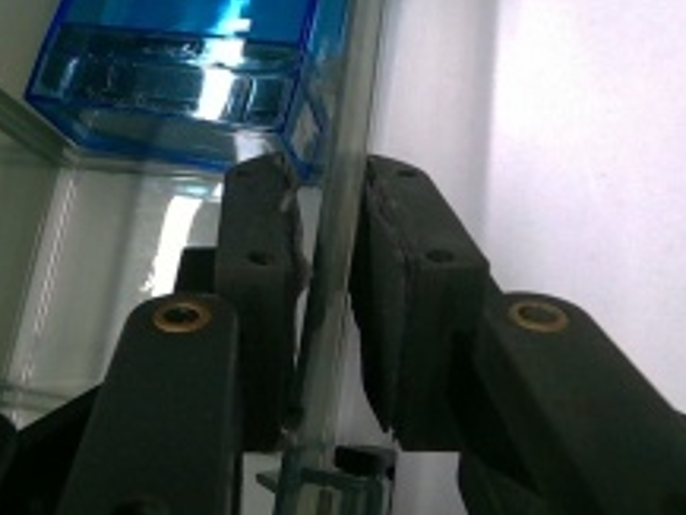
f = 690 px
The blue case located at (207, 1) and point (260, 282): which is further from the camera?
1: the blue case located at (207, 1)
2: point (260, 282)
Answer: 1
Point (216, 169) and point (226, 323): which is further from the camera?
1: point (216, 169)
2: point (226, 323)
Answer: 1
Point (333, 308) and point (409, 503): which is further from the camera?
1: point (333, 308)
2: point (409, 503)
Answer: 2
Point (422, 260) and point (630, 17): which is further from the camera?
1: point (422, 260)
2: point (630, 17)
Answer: 2
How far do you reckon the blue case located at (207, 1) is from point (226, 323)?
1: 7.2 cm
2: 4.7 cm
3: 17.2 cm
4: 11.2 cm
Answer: 1
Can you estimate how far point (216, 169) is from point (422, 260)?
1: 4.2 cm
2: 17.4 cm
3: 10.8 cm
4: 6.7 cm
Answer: 4
